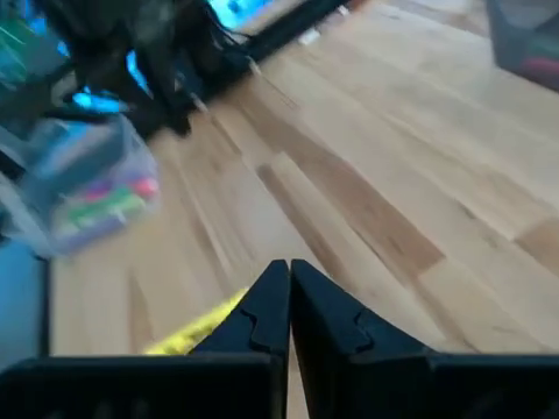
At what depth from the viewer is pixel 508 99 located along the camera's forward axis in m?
0.389

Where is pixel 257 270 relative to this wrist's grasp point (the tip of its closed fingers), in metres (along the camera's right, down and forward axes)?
(-0.026, 0.043, 0.271)

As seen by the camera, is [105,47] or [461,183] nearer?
[105,47]

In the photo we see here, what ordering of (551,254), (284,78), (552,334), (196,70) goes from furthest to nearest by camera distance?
(196,70)
(284,78)
(551,254)
(552,334)

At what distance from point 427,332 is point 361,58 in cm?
38.4

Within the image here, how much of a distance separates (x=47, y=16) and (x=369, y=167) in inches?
12.28

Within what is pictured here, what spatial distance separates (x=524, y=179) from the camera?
33.1 cm

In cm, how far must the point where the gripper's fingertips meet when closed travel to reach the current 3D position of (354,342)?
4.9

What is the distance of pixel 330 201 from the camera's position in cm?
39.8

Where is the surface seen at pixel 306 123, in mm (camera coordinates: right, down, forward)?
(34, -110, 489)

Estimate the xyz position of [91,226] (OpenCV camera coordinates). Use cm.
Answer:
(-26.1, 2.3, 50.4)

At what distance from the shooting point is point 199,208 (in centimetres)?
47.1

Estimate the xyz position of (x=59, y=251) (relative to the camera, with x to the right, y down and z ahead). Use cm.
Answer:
(-31.8, 6.1, 52.3)

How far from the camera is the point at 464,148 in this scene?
1.229 feet

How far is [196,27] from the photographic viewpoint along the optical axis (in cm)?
56.2

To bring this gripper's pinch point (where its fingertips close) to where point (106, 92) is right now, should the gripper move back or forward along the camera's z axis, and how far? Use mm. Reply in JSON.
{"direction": "forward", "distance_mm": 154}

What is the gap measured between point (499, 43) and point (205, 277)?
0.391m

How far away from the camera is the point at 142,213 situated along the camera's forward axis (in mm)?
508

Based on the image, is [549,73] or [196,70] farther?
[196,70]

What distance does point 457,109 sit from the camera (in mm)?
406

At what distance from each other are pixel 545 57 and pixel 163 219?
0.443 metres

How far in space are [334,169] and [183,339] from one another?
237mm

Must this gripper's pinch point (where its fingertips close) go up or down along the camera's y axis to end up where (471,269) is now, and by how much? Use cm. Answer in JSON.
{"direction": "down", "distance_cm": 2.8}

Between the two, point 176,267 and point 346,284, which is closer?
point 346,284

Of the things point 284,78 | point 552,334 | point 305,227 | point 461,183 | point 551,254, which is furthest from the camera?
point 284,78

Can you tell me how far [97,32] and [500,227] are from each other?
340 millimetres

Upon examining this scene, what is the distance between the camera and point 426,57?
474 millimetres
